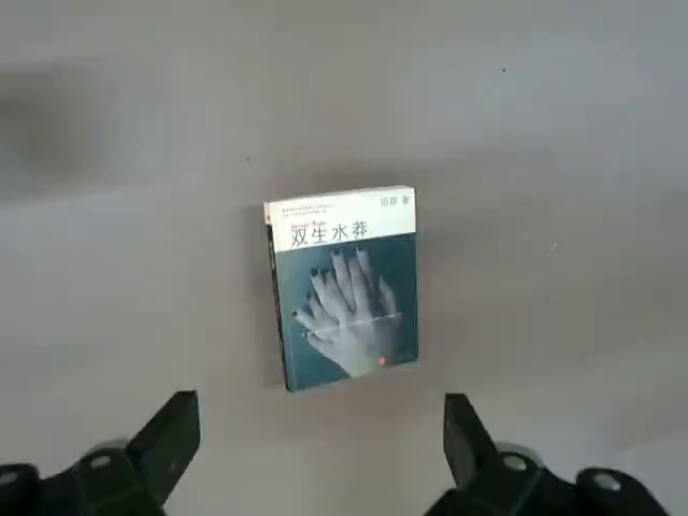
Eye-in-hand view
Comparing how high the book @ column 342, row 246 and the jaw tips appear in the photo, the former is higher.
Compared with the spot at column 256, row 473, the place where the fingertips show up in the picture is higher.
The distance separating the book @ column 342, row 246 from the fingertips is 30 centimetres.
